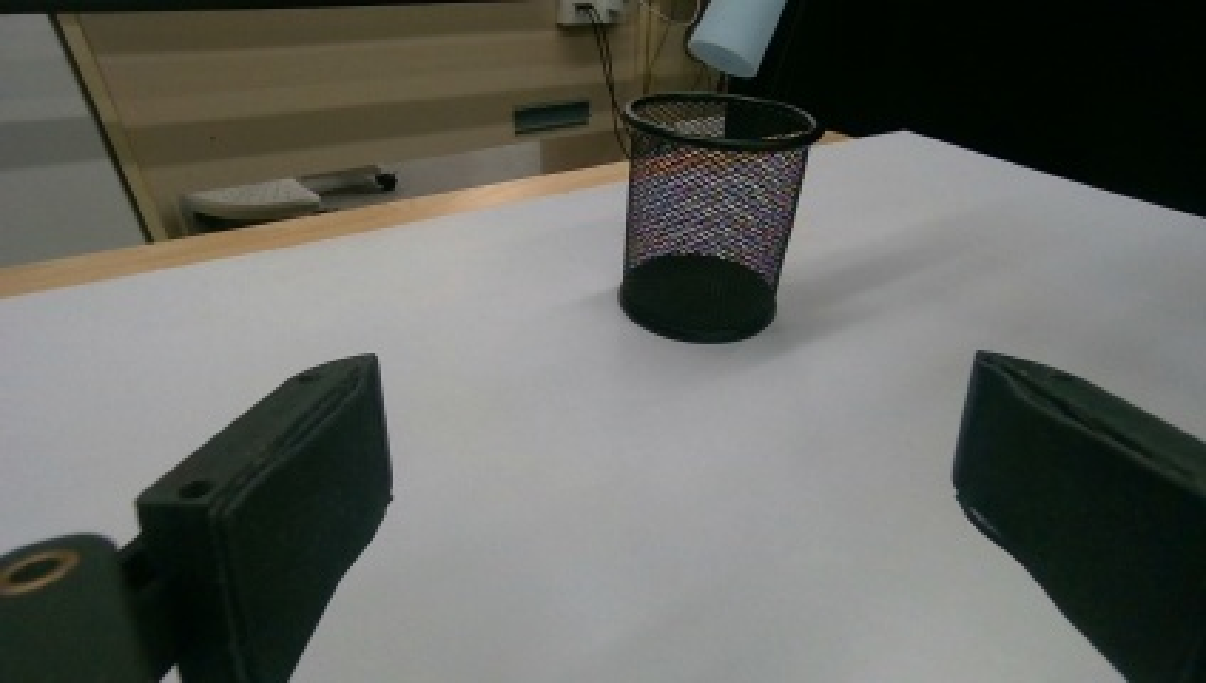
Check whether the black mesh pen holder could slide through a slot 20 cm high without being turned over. Yep.
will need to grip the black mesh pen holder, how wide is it 7.6 cm.
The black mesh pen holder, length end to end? 12.5 cm.
